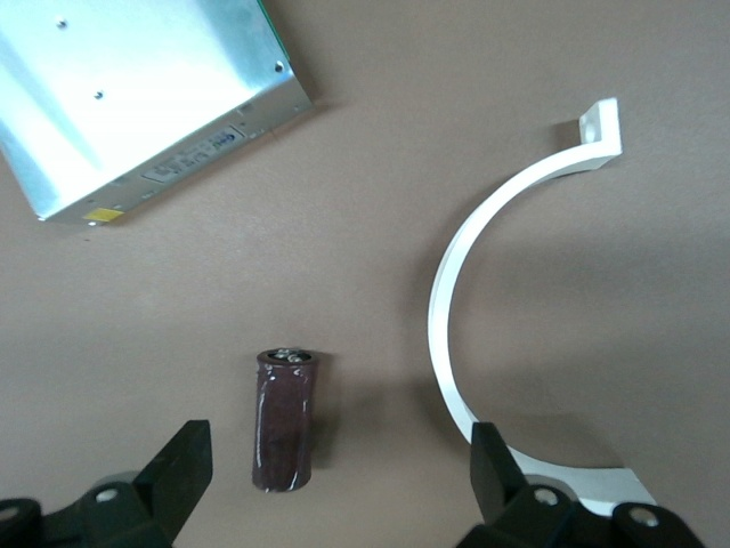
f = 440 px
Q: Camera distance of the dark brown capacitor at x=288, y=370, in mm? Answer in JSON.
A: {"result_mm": 201}
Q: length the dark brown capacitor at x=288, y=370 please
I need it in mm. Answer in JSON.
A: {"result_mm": 66}
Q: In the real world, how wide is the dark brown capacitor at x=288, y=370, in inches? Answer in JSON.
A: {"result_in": 1.0}
